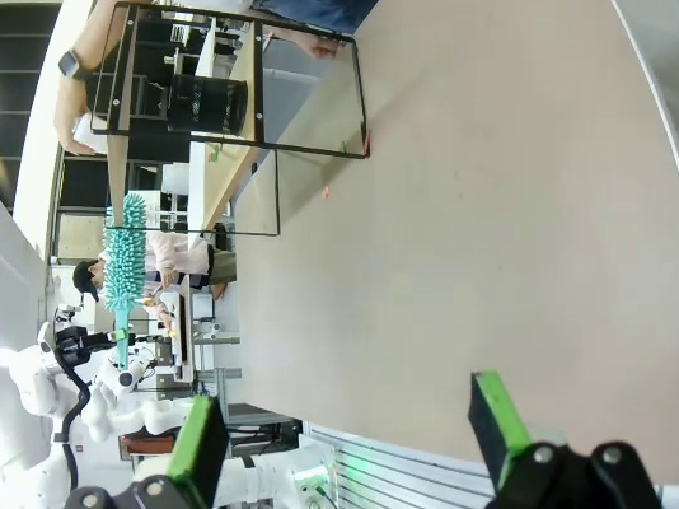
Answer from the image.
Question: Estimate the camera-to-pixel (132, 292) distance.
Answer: 97.5 cm

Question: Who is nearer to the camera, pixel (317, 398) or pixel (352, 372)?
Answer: pixel (352, 372)

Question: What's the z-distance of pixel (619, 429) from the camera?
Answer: 26.8 cm

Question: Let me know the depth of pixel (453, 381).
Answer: 44.8 cm

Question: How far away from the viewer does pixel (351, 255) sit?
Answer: 65.9 cm

